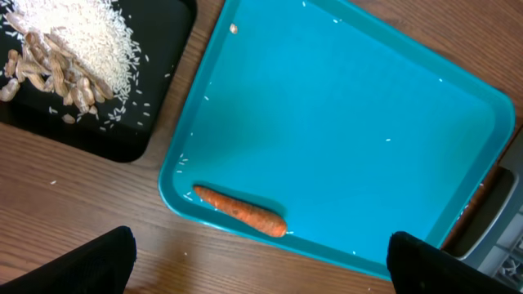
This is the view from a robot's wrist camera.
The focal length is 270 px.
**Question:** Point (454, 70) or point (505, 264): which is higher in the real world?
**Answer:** point (505, 264)

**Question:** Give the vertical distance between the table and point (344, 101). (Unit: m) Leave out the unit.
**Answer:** 0.000

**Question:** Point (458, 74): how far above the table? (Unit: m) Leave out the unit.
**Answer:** 0.016

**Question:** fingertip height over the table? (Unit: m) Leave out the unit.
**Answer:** 0.234

